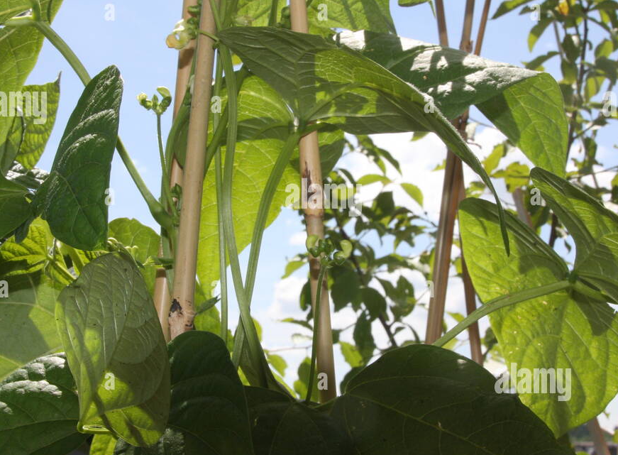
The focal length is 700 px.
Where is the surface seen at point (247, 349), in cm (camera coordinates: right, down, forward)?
(-4, 7, 40)

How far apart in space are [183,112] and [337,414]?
20 centimetres

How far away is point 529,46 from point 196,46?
45.8 inches

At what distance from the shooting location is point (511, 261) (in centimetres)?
54

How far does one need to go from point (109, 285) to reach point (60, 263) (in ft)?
0.62

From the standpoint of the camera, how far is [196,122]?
374 mm

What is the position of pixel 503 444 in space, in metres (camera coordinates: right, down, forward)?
(0.10, 0.12, 0.38)

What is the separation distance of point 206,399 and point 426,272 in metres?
1.02

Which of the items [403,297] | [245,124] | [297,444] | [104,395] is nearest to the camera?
[104,395]

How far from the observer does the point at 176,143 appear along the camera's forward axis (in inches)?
16.5

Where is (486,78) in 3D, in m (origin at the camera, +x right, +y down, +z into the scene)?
(0.10, -0.08, 0.39)

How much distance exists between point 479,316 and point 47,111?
37 cm

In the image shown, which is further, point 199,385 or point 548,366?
point 548,366

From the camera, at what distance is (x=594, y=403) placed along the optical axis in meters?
0.52

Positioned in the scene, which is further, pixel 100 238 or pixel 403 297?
pixel 403 297

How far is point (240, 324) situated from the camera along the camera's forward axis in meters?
0.40

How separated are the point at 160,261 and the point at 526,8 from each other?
107cm

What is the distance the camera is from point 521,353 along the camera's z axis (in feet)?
1.74

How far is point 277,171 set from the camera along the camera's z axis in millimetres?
419

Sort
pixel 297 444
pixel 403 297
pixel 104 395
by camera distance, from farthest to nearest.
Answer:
pixel 403 297
pixel 297 444
pixel 104 395

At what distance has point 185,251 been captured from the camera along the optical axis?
1.17 ft

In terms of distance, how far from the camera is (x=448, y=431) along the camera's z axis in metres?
0.39

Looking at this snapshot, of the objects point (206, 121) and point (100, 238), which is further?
point (206, 121)
